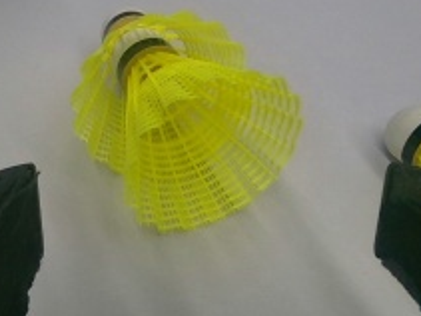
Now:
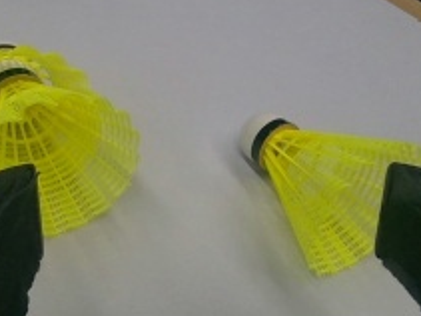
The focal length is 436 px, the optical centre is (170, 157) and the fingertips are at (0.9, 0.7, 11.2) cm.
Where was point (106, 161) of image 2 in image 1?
[250, 149]
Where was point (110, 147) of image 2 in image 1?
[258, 134]
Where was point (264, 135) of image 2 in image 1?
out of view
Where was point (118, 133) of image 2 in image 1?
[273, 119]
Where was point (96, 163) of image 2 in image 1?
[237, 150]
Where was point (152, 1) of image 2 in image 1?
out of view
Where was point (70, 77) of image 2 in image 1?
[217, 50]
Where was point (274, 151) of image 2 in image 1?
out of view
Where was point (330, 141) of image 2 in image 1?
out of view
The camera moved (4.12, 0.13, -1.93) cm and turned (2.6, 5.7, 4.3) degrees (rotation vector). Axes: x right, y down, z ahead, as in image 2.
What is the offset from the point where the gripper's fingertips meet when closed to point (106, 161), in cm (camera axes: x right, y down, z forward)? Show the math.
Same point in image 1: (250, 149)
Lens distortion: small
With the camera's turn undone = (250, 149) rotated by (-2.6, -5.7, -4.3) degrees = (206, 164)
Shift in x = 206 - 106 = 100 px
Pixels from centre = 206 - 170 = 36 px
Depth = (focal length * move right - pixels from centre * move ahead) / shift = (436 * 4.12 - 36 * (-1.93)) / 100 = (1796.32 - (-69.48)) / 100 = 1865.8 / 100 = 18.7 cm
Right of the camera = (x - centre x) * depth / focal length = (106 - 170) * 18.7 / 436 = -2.7 cm
Down from the camera = (y - centre y) * depth / focal length = (161 - 157) * 18.7 / 436 = 0.2 cm
Offset = (right, down, depth) - fingertips = (-2.7, 0.2, 18.7) - (0.9, 0.7, 11.2) = (-3.6, -0.5, 7.5) cm
Between the fingers? no
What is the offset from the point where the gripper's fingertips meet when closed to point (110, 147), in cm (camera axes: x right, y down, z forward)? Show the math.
Same point in image 1: (258, 134)
Lens distortion: small
With the camera's turn undone = (258, 134) rotated by (-2.6, -5.7, -4.3) degrees = (212, 149)
Shift in x = 212 - 110 = 102 px
Pixels from centre = 212 - 170 = 42 px
Depth = (focal length * move right - pixels from centre * move ahead) / shift = (436 * 4.12 - 42 * (-1.93)) / 102 = (1796.32 - (-81.06)) / 102 = 1877.38 / 102 = 18.4 cm
Right of the camera = (x - centre x) * depth / focal length = (110 - 170) * 18.4 / 436 = -2.5 cm
Down from the camera = (y - centre y) * depth / focal length = (147 - 157) * 18.4 / 436 = -0.4 cm
Offset = (right, down, depth) - fingertips = (-2.5, -0.4, 18.4) - (0.9, 0.7, 11.2) = (-3.4, -1.1, 7.2) cm
Between the fingers? no
